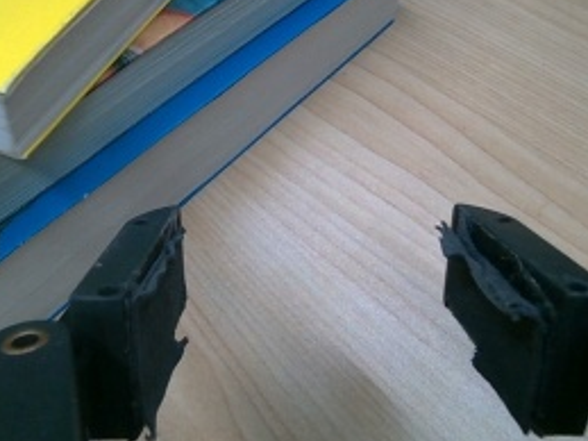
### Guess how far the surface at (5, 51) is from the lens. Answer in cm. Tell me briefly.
That's 8.4 cm.

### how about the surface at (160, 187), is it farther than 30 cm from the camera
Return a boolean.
false

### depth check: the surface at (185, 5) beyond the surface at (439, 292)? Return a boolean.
false

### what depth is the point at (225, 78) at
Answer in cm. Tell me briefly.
Depth: 13.6 cm.

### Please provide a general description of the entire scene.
The photo shows a light wood-grain surface with a stack of thick books in the upper left, including yellow and blue covers. Two black gripper fingers with rough, torn-looking inner edges extend into view from the lower left and lower right. The area of the surface between the fingers is empty.

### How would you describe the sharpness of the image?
The image is somewhat soft and lacks fine, crisp detail.

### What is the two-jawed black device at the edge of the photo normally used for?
It is normally used for grasping and holding objects.

